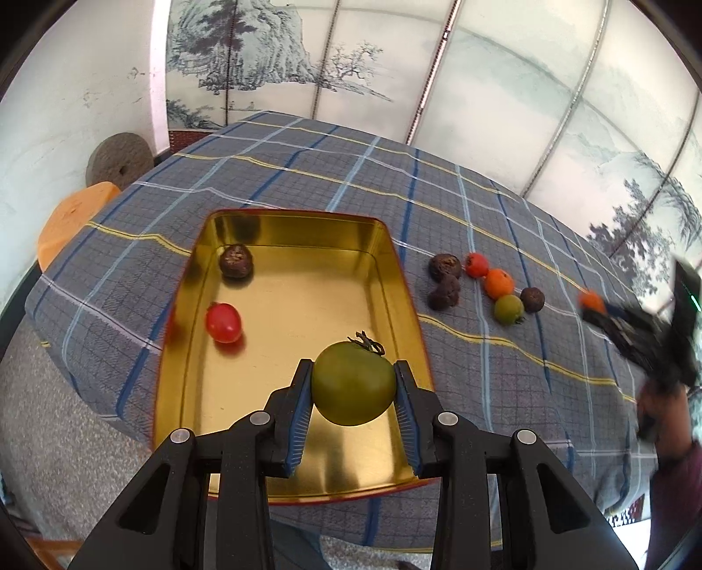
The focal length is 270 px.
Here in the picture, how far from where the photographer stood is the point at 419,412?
0.265 ft

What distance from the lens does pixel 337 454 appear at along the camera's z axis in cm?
17.1

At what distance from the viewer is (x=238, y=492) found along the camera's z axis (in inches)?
1.82

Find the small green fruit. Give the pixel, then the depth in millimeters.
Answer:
(509, 309), 262 millimeters

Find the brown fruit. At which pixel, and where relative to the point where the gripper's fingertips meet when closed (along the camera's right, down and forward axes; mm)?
(531,299), offset (234, -32, 164)

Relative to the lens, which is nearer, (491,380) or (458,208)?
(491,380)

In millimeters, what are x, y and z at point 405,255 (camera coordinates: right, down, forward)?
(63, -49, 312)

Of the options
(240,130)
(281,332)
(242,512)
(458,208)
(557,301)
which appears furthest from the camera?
(240,130)

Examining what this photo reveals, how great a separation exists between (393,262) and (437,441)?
185 millimetres

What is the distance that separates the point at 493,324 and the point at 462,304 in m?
0.04

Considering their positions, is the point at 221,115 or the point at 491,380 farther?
the point at 221,115

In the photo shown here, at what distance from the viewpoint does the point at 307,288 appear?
0.839 ft

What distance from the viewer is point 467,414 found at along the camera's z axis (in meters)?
0.21

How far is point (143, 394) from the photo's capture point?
0.16 m

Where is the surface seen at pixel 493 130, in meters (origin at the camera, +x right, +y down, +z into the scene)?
(0.494, -0.581, 0.714)

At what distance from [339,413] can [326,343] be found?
0.416 ft

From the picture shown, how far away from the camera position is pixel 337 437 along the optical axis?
0.18 metres

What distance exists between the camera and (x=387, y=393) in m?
0.10

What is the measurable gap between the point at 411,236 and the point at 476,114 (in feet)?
2.41
